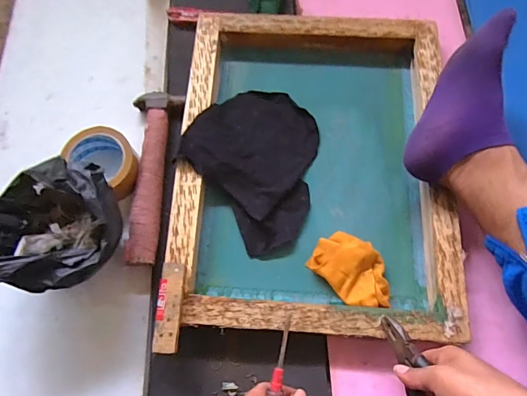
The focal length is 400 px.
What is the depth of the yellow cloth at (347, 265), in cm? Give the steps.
Edges: (319, 238), (389, 305)
Actual size ≈ 12.8 cm
Size in the image = sqrt((389 - 319)^2 + (305 - 238)^2) = 97 px
Distance from the camera = focal length * actual size / size in the image = 400 * 12.8 / 97 = 52.8 cm
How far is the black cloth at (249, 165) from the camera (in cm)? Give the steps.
Edges: (252, 90), (252, 258)
Actual size ≈ 24.2 cm
Size in the image = 258 - 90 = 168 px
Distance from the camera = focal length * actual size / size in the image = 400 * 24.2 / 168 = 57.6 cm
